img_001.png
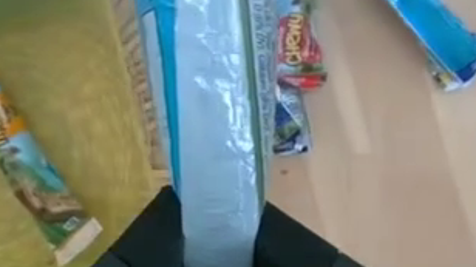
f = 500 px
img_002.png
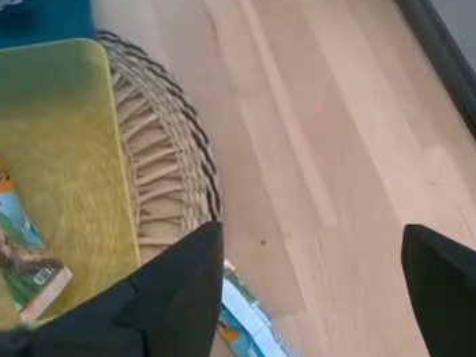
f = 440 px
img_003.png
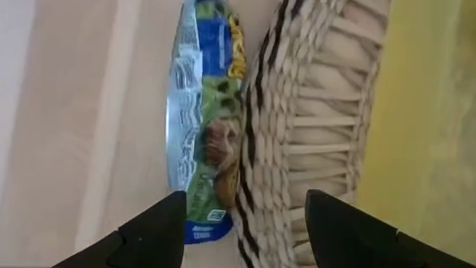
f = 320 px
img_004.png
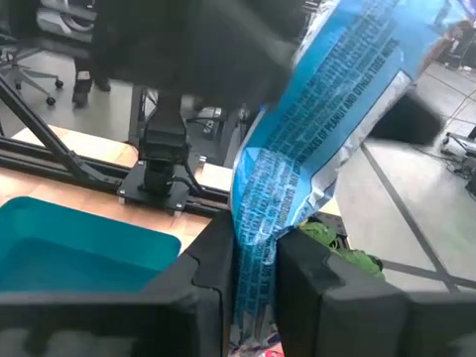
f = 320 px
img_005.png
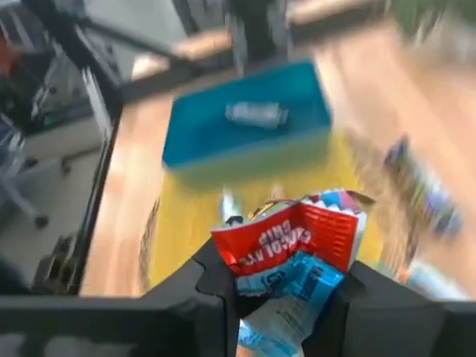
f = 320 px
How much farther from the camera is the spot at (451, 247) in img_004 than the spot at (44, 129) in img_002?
76.2 inches

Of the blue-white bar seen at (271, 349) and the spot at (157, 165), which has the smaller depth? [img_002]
the blue-white bar seen at (271, 349)

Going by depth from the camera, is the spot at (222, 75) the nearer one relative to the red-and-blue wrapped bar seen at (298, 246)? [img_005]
no

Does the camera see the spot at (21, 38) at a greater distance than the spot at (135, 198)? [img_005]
yes

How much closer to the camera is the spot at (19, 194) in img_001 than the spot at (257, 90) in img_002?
3.2 inches

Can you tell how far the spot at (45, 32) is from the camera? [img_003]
~7.3 inches

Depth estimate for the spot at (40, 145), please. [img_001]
~13.1 inches

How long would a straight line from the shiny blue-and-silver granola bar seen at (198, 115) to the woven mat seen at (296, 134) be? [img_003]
~2.1 inches

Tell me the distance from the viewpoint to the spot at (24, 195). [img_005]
~77.4 inches

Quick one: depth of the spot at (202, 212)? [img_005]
~19.2 inches

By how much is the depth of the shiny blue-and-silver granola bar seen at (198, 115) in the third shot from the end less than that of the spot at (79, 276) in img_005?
13.7 inches

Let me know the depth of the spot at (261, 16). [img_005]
~24.5 inches

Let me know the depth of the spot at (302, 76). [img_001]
~13.4 inches

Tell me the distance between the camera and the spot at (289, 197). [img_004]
~3.5 inches

